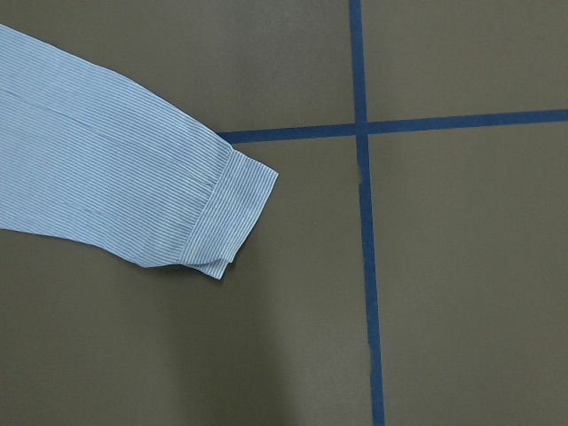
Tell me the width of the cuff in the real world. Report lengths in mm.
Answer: 43mm
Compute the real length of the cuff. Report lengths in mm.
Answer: 102mm
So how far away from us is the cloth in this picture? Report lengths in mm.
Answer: 352mm
